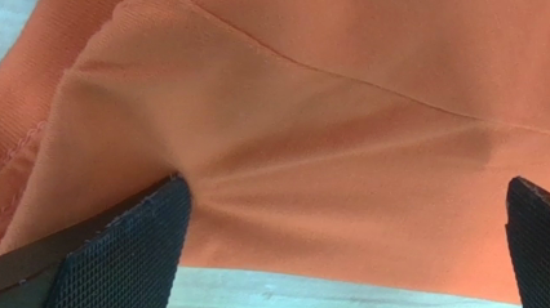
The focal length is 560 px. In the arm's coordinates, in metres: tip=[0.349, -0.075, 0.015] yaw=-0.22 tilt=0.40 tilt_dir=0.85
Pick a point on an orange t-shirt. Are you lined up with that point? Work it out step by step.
Orange t-shirt: at (390, 7)
Where the gripper would land: (339, 174)
Gap right in the image ≈ 0.013 m
Gap up in the image ≈ 0.047 m
Image right, in the arm's axes = (cos(yaw), sin(yaw)) = (cos(-0.22), sin(-0.22)) = (0.976, -0.218)
Image up, in the arm's axes = (-sin(yaw), cos(yaw)) = (0.218, 0.976)
Move = gap right × image right + gap up × image up = 0.013 × (0.976, -0.218) + 0.047 × (0.218, 0.976) = (0.023, 0.043) m
Target = tip + move = (0.349, -0.075) + (0.023, 0.043) = (0.372, -0.032) m
Distance to move = √(0.023² + 0.043²) = 0.049 m
Lined up (within 0.02 m)? 0.049 ≥ 0.02, so no
